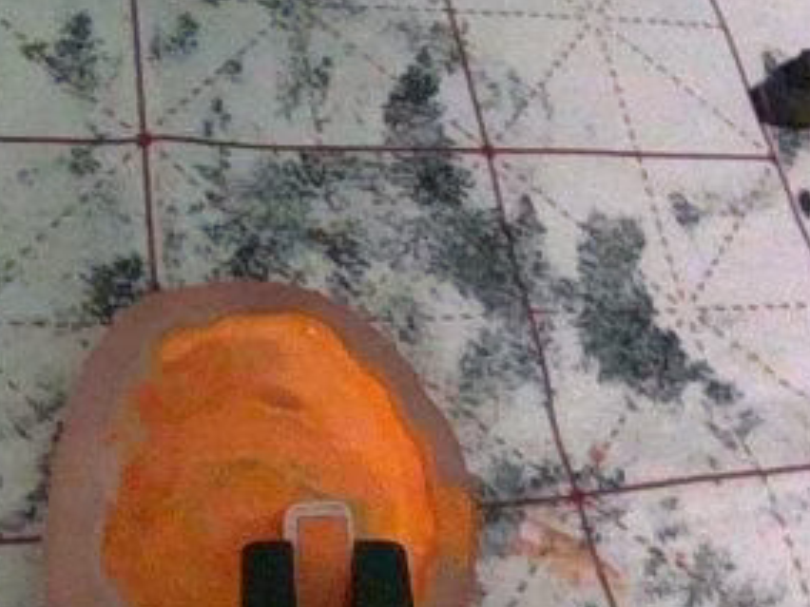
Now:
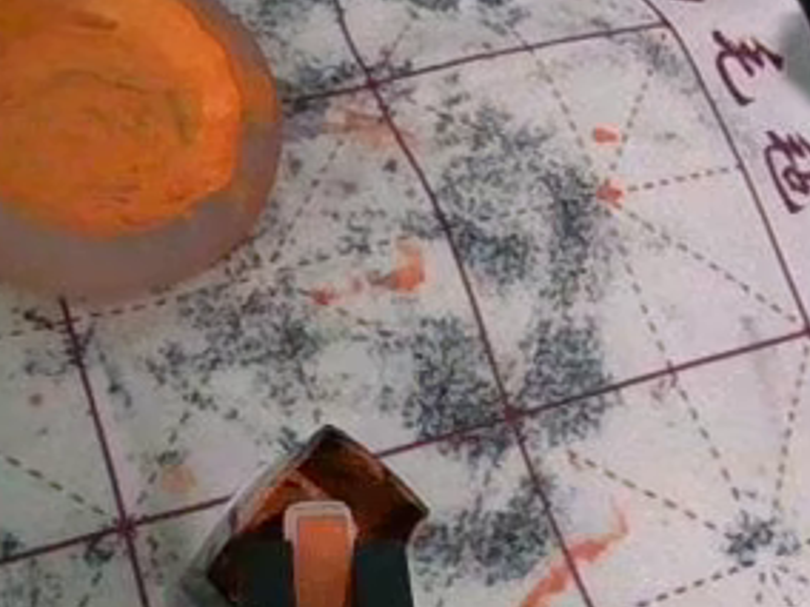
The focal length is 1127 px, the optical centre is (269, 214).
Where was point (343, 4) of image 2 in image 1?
[554, 384]
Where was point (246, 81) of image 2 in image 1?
[443, 501]
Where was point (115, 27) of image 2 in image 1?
[303, 408]
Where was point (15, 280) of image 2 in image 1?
out of view
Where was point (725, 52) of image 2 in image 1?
out of view
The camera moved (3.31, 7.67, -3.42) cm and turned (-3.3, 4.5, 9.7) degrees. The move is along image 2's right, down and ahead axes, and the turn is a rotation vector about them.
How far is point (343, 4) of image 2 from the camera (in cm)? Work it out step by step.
Match in image 1: (554, 384)
Lens distortion: small
With the camera's turn undone = (554, 384) rotated by (3.3, -4.5, -9.7) degrees = (479, 274)
Shift in y = 274 − 4 = 270 px
Pixels from centre = 274 − 214 = 60 px
Depth = (focal length × move down − pixels from centre × move ahead) ÷ shift = (1127 × 7.67 − 60 × (-3.42)) ÷ 270 = (8644.09 − (-205.2)) ÷ 270 = 8849.29 ÷ 270 = 32.8 cm
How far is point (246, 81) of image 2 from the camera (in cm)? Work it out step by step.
Match in image 1: (443, 501)
Lens distortion: small
With the camera's turn undone = (443, 501) rotated by (3.3, -4.5, -9.7) degrees = (391, 405)
Shift in y = 405 − 81 = 324 px
Pixels from centre = 405 − 214 = 191 px
Depth = (focal length × move down − pixels from centre × move ahead) ÷ shift = (1127 × 7.67 − 191 × (-3.42)) ÷ 324 = (8644.09 − (-653.22)) ÷ 324 = 9297.31 ÷ 324 = 28.7 cm
